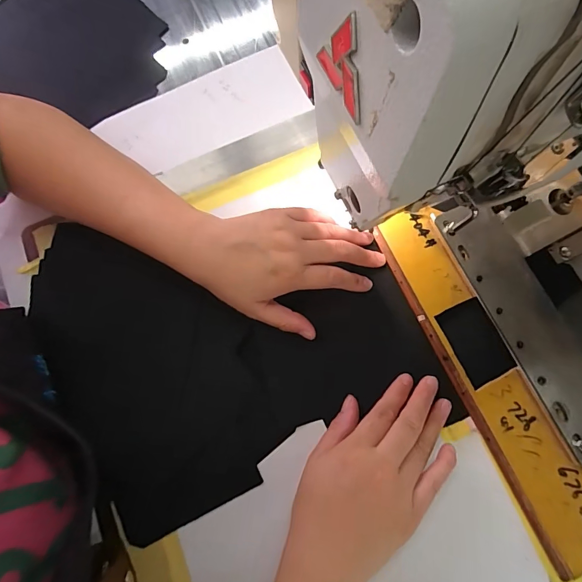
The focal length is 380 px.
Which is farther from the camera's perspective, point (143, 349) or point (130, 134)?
point (130, 134)

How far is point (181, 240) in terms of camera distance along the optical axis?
29.8 centimetres

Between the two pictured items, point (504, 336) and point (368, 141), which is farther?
point (504, 336)

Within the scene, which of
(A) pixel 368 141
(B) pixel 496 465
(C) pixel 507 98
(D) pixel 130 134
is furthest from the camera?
(D) pixel 130 134

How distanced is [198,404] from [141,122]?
28.3 cm

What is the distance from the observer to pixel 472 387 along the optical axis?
0.304 m

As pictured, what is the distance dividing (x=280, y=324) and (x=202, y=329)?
72mm

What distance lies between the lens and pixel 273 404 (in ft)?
1.034

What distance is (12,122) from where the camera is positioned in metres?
0.305

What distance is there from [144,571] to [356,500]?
0.170 meters

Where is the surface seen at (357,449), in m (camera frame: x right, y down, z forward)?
(0.047, 0.111, 0.267)

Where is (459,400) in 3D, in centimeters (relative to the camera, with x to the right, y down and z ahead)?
(13.7, 8.9, 30.6)

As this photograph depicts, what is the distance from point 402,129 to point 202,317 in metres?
0.252

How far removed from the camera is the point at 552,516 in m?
0.278

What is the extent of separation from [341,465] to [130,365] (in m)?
0.188

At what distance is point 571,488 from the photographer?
28.1 centimetres

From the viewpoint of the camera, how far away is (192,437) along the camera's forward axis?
31.1 centimetres

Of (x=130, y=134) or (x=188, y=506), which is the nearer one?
(x=188, y=506)

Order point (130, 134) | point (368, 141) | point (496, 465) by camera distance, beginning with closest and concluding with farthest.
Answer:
point (368, 141) → point (496, 465) → point (130, 134)

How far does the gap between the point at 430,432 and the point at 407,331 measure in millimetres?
80

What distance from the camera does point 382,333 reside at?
31.9 centimetres

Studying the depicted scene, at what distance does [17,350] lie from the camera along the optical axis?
10.98 inches

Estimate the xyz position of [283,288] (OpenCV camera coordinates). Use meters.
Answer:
(-0.005, -0.002, 0.300)
